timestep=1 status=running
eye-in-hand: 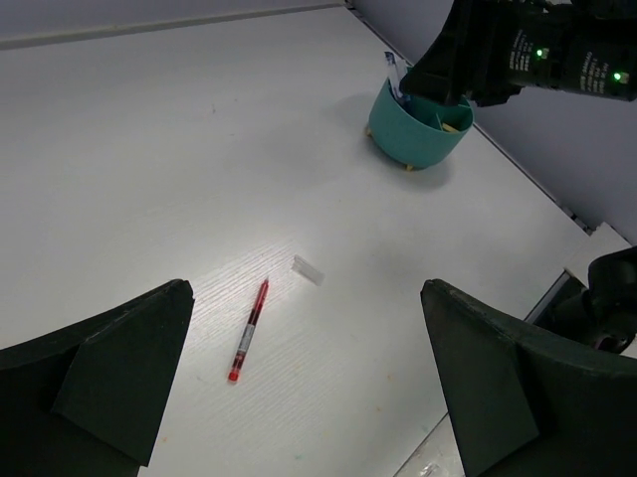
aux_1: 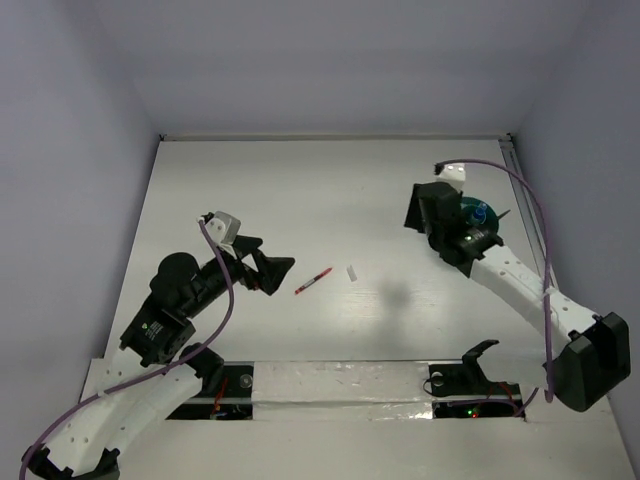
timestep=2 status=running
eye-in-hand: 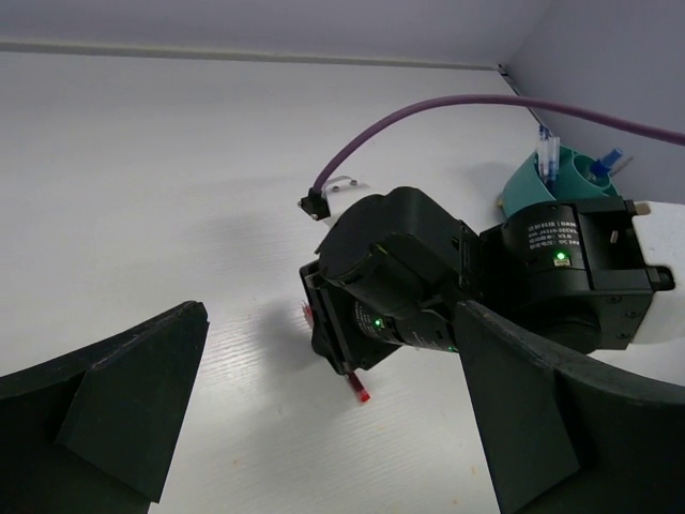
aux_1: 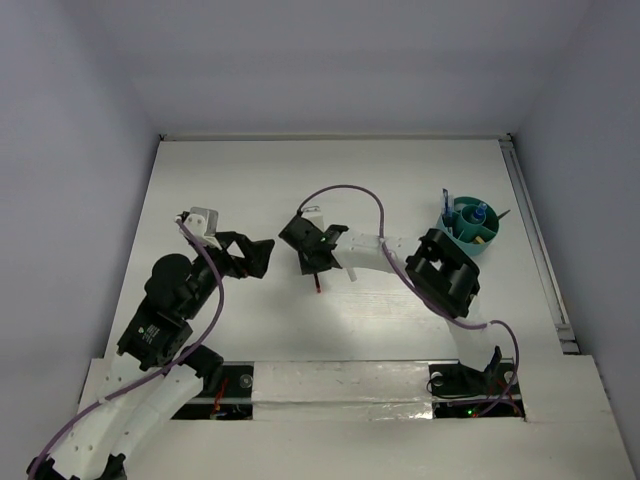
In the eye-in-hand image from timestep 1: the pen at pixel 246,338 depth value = 0.400 m
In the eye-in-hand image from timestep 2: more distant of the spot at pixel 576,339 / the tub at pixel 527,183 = the tub at pixel 527,183
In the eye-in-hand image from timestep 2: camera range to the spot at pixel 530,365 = 0.090 m
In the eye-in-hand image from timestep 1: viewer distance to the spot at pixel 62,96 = 0.490 m
